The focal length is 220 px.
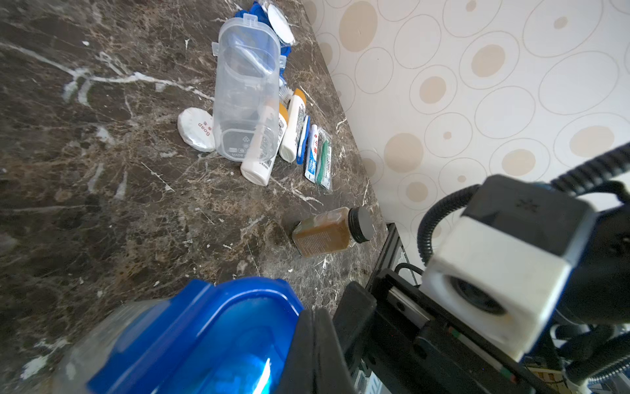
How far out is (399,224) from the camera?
0.691 metres

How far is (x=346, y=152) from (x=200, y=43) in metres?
0.359

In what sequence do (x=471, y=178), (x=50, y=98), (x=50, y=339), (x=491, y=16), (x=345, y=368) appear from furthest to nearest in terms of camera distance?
(x=471, y=178), (x=491, y=16), (x=50, y=98), (x=50, y=339), (x=345, y=368)

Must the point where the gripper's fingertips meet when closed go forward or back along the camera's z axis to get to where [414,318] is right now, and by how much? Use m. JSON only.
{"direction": "forward", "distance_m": 0.041}

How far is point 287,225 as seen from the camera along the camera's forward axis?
1.045ft

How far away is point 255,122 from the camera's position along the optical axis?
0.882 ft

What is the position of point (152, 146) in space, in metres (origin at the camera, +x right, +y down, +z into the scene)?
(-0.149, -0.044, 0.205)

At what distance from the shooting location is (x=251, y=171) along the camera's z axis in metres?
0.267

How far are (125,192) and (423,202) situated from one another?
66.1 centimetres

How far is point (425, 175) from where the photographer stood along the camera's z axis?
0.613m

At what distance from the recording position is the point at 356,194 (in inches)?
20.91

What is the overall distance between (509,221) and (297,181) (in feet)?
1.004

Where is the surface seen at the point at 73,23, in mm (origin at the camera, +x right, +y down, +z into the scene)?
(-198, -135, 182)

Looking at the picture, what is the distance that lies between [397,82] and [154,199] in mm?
602

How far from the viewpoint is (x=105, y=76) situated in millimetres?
191

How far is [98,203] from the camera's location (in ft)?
0.546

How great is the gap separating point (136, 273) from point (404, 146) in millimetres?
624

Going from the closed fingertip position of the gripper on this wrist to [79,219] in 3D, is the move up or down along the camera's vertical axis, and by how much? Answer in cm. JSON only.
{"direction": "up", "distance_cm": 3.6}

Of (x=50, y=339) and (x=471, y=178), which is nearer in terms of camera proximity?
(x=50, y=339)

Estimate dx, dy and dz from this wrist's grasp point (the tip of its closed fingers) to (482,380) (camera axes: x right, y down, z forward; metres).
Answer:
(0.079, 0.029, 0.006)

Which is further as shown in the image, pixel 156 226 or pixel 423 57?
pixel 423 57

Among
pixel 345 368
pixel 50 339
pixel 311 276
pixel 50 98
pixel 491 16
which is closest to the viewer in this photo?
pixel 345 368

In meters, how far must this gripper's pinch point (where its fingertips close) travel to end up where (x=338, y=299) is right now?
0.301

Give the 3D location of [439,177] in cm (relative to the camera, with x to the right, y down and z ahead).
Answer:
(34.8, -4.9, 59.8)

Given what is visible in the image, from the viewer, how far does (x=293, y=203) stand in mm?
340

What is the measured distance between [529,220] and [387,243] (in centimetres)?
56.4

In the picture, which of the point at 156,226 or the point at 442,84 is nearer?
the point at 156,226
